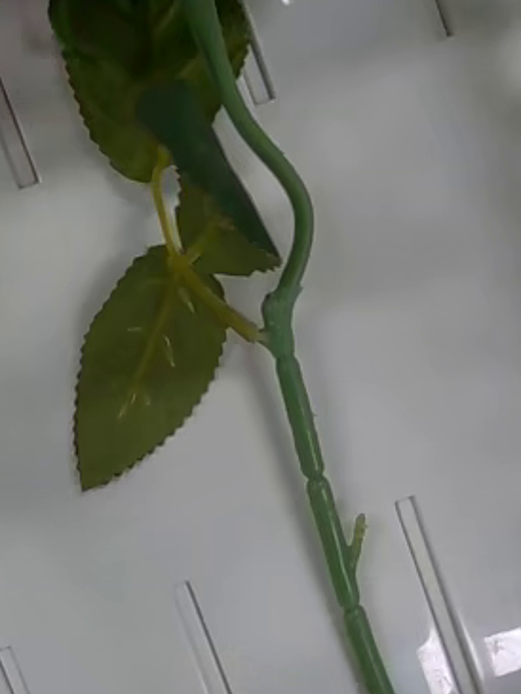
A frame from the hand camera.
**Can you tell how far the point at [177, 135] is from the camera? Round it. Reply in plain English.**
In this image, the depth of the point at [177, 135] is roughly 13 cm.

**I want to know how far the point at [253, 434] is from the point at [426, 407]. Round it. Reply in plain English.**
The straight-line distance between the point at [253, 434] and the point at [426, 407] is 4 cm.

**What's the depth of the point at [253, 434] in this frame? Round it. Reply in plain English.**
Measured from the camera, the point at [253, 434] is 18 cm away.

**Estimate, in the real 3D scene, the distance from the point at [101, 327] to the point at [170, 480]. Round it. Reply in plain English.**
From the point at [101, 327] to the point at [170, 480] it is 4 cm.

**Give the depth of the point at [61, 111] relative to the camera. Round it. Reply in plain English.**
The range from the camera to the point at [61, 111] is 17 cm.

**Tell me the distance from the viewpoint to the point at [101, 327]. Round it. Reply in plain English.**
The camera sees the point at [101, 327] at a depth of 17 cm.

